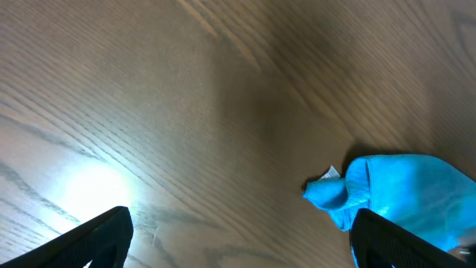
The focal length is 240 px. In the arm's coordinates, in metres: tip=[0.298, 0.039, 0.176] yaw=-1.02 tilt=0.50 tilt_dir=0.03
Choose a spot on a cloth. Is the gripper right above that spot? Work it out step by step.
Cloth: at (407, 186)
Going straight down, the gripper lands at: (196, 159)
Gap right in the image ≈ 0.292 m
Gap up in the image ≈ -0.046 m
Image right, in the arm's axes = (cos(yaw), sin(yaw)) = (cos(-1.02), sin(-1.02)) = (0.523, -0.852)
Image up, in the arm's axes = (-sin(yaw), cos(yaw)) = (0.852, 0.523)
Move = gap right * image right + gap up * image up = 0.292 * (0.523, -0.852) + (-0.046) * (0.852, 0.523) = (0.114, -0.273) m
New position = tip + move = (0.298, 0.039) + (0.114, -0.273) = (0.412, -0.234) m
Distance to move = sqrt(0.114^2 + (-0.273)^2) = 0.296 m
Lined up (within 0.02 m)? 0.296 >= 0.02, so no
